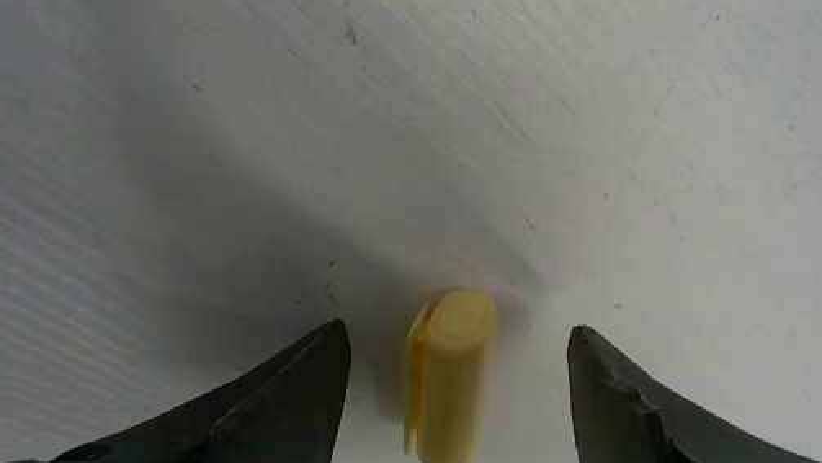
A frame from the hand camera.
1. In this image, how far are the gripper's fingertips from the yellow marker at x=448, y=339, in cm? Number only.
1.2
